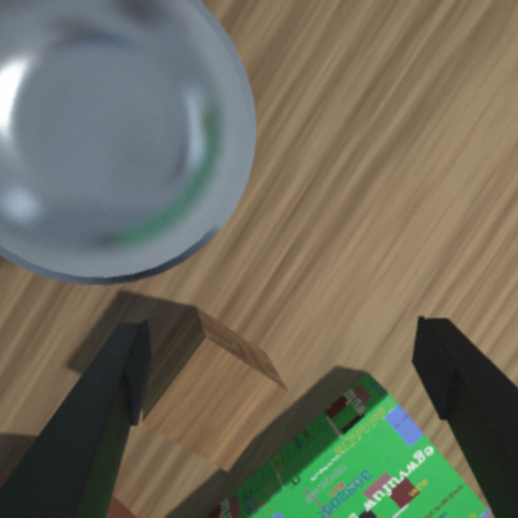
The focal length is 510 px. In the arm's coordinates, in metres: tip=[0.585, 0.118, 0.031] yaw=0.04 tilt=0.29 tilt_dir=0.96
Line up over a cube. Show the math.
Cube: at (212, 390)
Going straight down, the gripper lands at: (238, 279)
Error right in the image ~ -0.017 m
Error up in the image ~ -0.031 m
Image right, in the arm's axes = (cos(yaw), sin(yaw)) = (cos(0.04), sin(0.04)) = (0.999, 0.040)
Image up, in the arm's axes = (-sin(yaw), cos(yaw)) = (-0.040, 0.999)
Move = error right * image right + error up * image up = -0.017 * (0.999, 0.040) + (-0.031) * (-0.040, 0.999) = (-0.016, -0.032) m
New position = tip + move = (0.585, 0.118) + (-0.016, -0.032) = (0.569, 0.086) m
Length of the move = sqrt((-0.016)**2 + (-0.032)**2) = 0.036 m
Lined up before moving (within 0.02 m)? 0.036 >= 0.02, so no
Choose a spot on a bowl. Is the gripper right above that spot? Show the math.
Bowl: at (88, 131)
Going straight down, the gripper lands at: (238, 279)
Error right in the image ~ -0.059 m
Error up in the image ~ 0.063 m
Image right, in the arm's axes = (cos(yaw), sin(yaw)) = (cos(0.04), sin(0.04)) = (0.999, 0.040)
Image up, in the arm's axes = (-sin(yaw), cos(yaw)) = (-0.040, 0.999)
Move = error right * image right + error up * image up = -0.059 * (0.999, 0.040) + 0.063 * (-0.040, 0.999) = (-0.061, 0.061) m
New position = tip + move = (0.585, 0.118) + (-0.061, 0.061) = (0.524, 0.179) m
Length of the move = sqrt((-0.061)**2 + 0.061**2) = 0.086 m
Lined up (within 0.02 m)? 0.086 >= 0.02, so no
